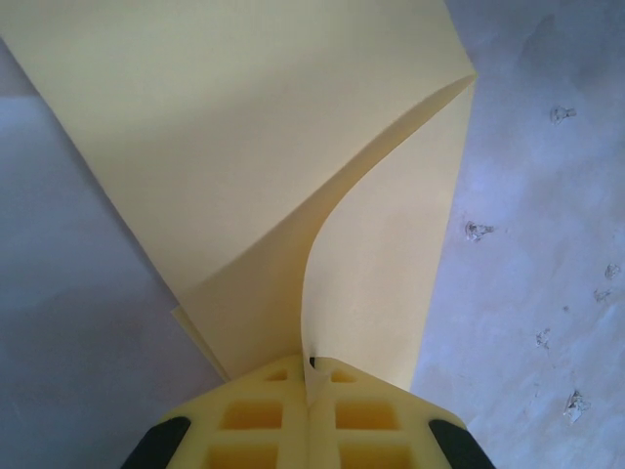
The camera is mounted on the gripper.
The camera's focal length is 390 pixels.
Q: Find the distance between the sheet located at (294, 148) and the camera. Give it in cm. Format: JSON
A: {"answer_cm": 8.7}
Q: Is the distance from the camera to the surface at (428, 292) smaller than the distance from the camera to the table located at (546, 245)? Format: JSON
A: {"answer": true}
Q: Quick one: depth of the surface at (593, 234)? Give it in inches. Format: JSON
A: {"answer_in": 5.7}
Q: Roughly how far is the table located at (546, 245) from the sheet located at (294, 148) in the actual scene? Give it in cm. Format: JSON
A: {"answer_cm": 10.0}
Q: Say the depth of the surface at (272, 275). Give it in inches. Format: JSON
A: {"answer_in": 3.5}
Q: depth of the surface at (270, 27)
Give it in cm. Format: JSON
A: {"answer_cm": 8.2}
